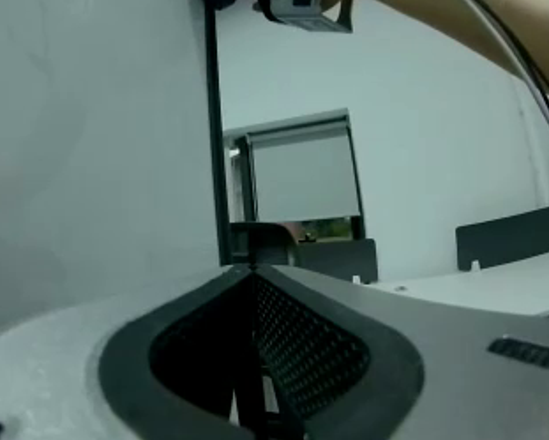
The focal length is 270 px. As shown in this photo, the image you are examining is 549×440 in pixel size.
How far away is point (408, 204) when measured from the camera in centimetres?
146.7

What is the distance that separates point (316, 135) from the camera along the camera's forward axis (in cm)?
172.7

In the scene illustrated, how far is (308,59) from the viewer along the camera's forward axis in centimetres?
154.4

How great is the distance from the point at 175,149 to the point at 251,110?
164.4cm

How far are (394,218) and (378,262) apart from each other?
0.866ft

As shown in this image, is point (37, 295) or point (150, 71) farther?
point (150, 71)

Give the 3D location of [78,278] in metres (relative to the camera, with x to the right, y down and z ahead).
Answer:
(-0.108, 0.039, 0.133)

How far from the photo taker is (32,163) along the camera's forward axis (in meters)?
0.094

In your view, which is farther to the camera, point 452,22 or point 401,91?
point 401,91

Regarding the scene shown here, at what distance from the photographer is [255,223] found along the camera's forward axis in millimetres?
863

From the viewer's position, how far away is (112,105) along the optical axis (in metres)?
0.136

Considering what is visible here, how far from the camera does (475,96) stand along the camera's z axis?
1.286 meters

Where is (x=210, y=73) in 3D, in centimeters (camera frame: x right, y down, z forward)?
(-6.8, -15.5, 24.9)

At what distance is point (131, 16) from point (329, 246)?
57.98 inches

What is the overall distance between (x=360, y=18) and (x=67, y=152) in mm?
1955

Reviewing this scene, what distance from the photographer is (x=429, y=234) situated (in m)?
1.435

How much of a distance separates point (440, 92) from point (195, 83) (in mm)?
1669

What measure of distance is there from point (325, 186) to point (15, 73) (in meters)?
1.729

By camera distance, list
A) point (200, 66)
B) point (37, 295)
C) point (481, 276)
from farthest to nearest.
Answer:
point (481, 276)
point (200, 66)
point (37, 295)

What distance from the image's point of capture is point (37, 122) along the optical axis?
9.3 centimetres

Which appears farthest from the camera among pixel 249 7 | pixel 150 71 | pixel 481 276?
pixel 249 7

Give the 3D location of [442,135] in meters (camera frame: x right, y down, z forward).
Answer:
(0.984, -0.435, 1.373)

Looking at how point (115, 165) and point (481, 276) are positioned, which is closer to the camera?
point (115, 165)
